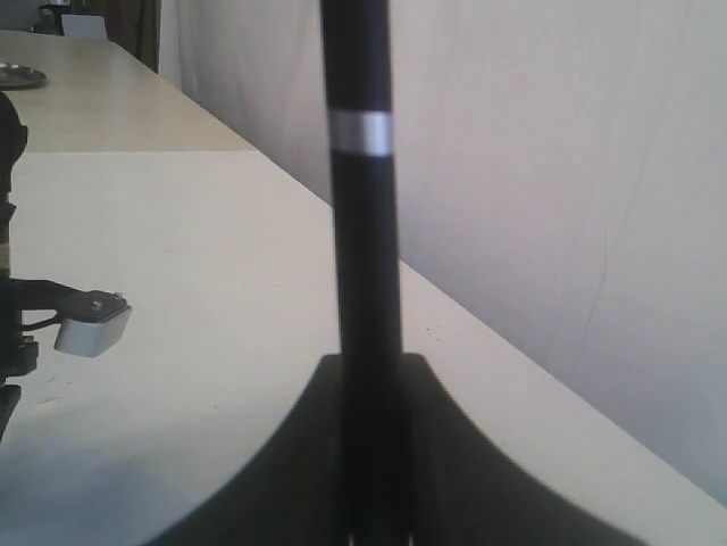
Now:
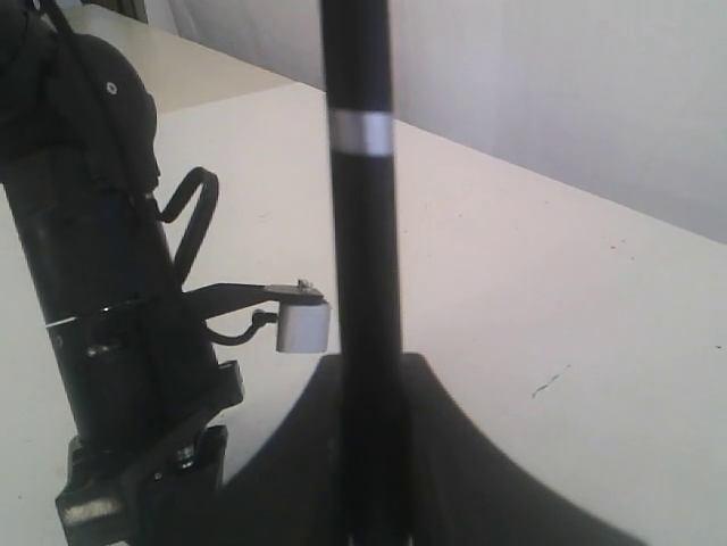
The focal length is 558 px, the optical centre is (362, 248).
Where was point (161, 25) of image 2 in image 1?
[169, 77]
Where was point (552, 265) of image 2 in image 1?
hidden
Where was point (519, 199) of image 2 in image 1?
hidden
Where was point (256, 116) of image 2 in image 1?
[209, 171]
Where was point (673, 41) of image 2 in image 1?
[519, 185]
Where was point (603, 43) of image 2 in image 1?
[477, 175]
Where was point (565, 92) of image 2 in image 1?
[450, 206]
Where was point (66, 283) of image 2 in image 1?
out of view
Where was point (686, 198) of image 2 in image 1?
[518, 308]
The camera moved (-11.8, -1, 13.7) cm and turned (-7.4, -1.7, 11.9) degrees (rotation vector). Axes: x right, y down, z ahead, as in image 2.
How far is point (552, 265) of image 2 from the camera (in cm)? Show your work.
Match in image 1: hidden, so can't triangulate
Depth by eye ≈ 48.0 cm
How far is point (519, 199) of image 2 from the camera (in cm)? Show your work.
Match in image 1: hidden, so can't triangulate
Depth by eye ≈ 58.5 cm
